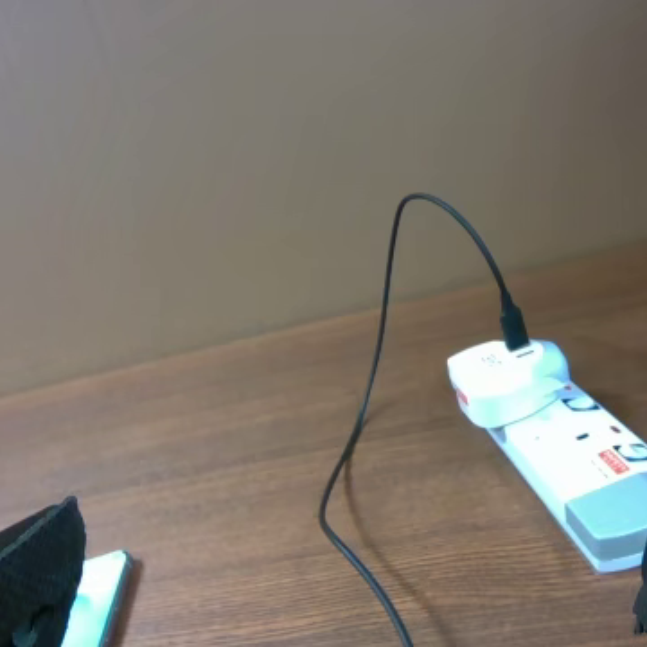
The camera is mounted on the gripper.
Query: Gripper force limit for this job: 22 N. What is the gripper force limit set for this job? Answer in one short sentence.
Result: The gripper force limit is 22 N.
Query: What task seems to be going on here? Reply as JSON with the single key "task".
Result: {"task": "plugging in or unplugging a charging cable at a charger"}
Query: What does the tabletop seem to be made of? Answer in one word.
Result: Wood
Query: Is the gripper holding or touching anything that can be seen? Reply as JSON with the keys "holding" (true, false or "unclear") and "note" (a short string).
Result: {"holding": "unclear", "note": "A dark finger at the lower left overlaps a pale, flat object in view, but no grip can be made out"}
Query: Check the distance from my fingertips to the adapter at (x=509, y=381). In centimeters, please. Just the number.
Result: 27.3
